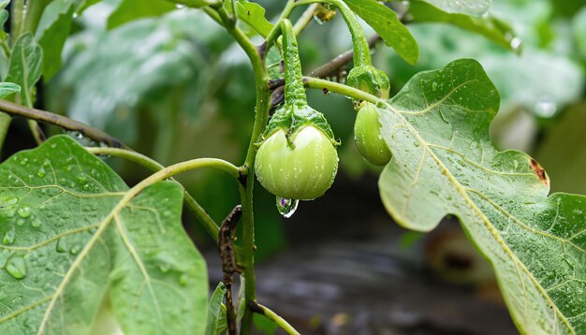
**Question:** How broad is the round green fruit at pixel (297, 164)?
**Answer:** 3.9 cm

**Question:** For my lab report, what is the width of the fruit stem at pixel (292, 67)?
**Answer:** 0.8 cm

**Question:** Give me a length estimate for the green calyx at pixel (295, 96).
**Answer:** 6.0 cm

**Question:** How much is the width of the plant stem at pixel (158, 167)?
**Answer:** 0.5 cm

